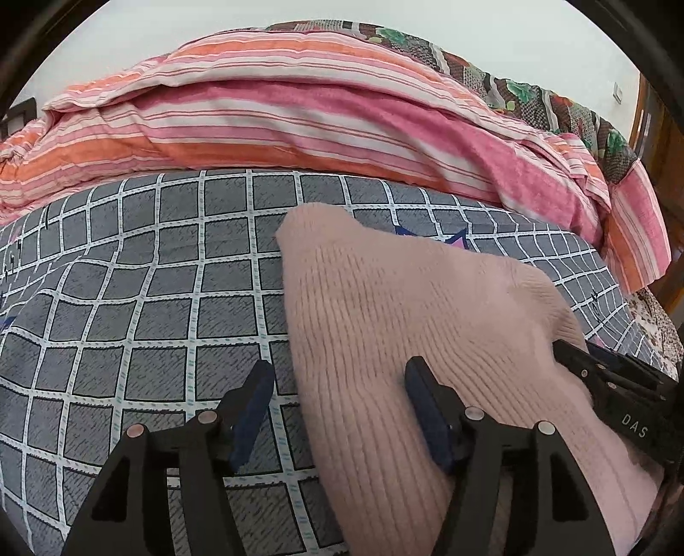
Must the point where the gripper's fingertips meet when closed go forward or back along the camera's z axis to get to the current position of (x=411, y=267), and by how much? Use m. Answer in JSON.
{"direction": "forward", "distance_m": 0.027}

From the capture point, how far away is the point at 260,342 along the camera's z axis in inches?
5.56

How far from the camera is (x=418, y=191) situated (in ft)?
0.796

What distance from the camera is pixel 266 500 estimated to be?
81 mm

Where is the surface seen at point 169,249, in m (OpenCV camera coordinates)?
(-0.134, -0.038, 0.176)

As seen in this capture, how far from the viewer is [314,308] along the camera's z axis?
0.128m

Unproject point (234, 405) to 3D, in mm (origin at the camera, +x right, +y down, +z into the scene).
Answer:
(-35, 37, 79)

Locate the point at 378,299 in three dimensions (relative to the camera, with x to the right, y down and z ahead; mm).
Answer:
(21, 1, 135)

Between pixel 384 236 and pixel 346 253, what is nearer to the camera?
pixel 346 253

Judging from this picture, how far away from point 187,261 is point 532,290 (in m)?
0.269

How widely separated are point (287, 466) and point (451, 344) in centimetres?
9.6

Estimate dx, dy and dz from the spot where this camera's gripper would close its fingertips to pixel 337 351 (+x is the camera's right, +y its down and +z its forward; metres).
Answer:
(0.000, -0.011, -0.017)

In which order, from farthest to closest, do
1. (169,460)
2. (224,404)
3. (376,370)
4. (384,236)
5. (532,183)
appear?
(532,183), (384,236), (376,370), (224,404), (169,460)

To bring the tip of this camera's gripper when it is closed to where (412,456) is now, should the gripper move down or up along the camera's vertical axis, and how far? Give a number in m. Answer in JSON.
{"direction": "down", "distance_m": 0.020}

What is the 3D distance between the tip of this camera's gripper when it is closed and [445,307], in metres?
0.067

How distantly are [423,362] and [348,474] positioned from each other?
55 millimetres

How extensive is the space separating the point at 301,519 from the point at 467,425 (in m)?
0.074

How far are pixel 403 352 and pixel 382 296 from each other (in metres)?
0.033

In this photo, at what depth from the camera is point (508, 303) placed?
152mm

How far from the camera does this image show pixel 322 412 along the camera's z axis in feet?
0.312

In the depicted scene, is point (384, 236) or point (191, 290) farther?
point (384, 236)

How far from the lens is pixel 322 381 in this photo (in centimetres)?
10.4

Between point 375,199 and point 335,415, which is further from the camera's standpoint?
point 375,199

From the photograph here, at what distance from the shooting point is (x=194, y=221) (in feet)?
0.606

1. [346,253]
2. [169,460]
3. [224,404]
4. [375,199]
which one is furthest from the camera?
[375,199]

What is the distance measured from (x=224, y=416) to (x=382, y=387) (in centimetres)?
6.2

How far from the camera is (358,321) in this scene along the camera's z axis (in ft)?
0.410
